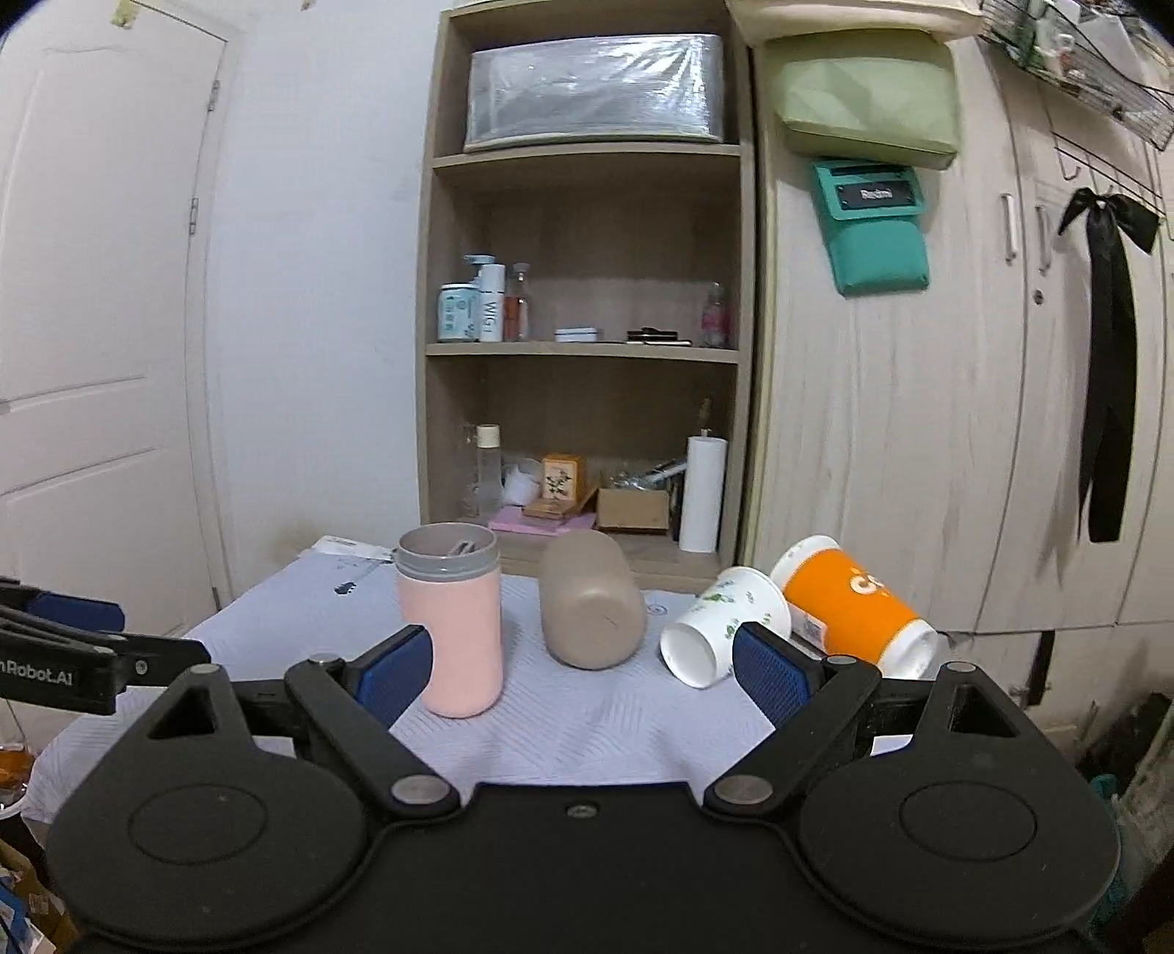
From the camera's view, to reach the orange cup near (870, 624), which way must the pink cup near (450, 568) travel horizontally? -> right
Does the taupe cup near (593, 604) come in narrower than 1.6 inches? -> no
Compared to the orange cup near (870, 624), does the taupe cup near (593, 604) lie to the left or the right in this wrist-camera image? -> left
